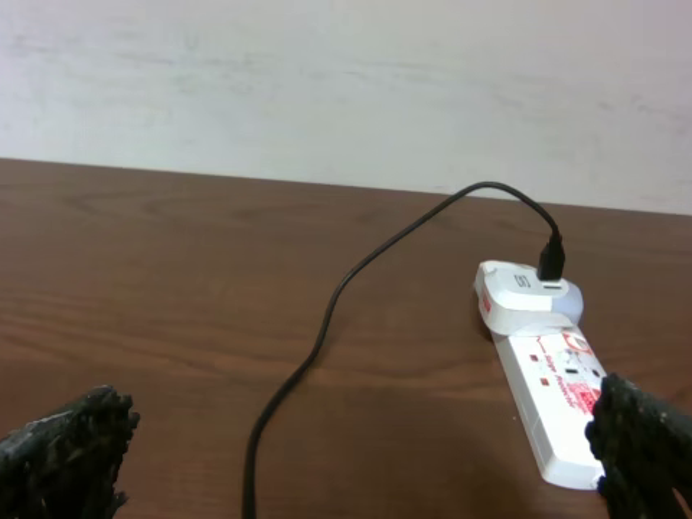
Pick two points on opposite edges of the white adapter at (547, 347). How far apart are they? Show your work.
Real size: about 15.4 cm
Edge pixels: (516, 264), (598, 482)
Size in pixels = sqrt((598 - 516)^2 + (482 - 264)^2) = 233 px
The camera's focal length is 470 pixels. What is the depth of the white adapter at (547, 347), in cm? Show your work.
Distance = focal length * real size / size in pixels = 470 * 15.4 / 233 = 31.1 cm
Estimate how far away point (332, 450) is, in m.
0.28
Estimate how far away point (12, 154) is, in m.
0.61
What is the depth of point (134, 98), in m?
0.57
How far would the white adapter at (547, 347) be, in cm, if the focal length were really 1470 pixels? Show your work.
Distance = focal length * real size / size in pixels = 1470 * 15.4 / 233 = 97.2 cm
